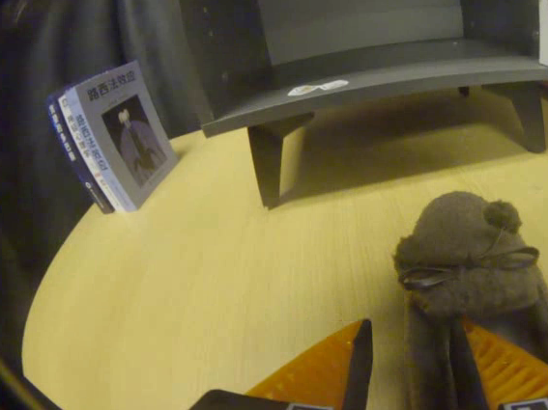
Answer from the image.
How far is point column 447, row 261 from me, looking through this camera?
[A] 14.1 cm [B] 8.1 cm [C] 4.6 cm

[A]

Please report the distance between the lens and point column 224, row 145.
[A] 41.5 cm [B] 60.4 cm

[B]

For this image, determine the depth of point column 214, row 299.
[A] 76.5 cm [B] 48.0 cm [C] 30.1 cm [D] 18.9 cm

[C]

Could you estimate how far point column 293, row 282 is from the camera?
[A] 62.5 cm [B] 93.9 cm [C] 27.8 cm [D] 41.7 cm

[C]

From the camera's point of view, how much farther is point column 454, row 143 than point column 400, row 375?
[A] 17.2 cm [B] 10.4 cm [C] 6.3 cm

[A]

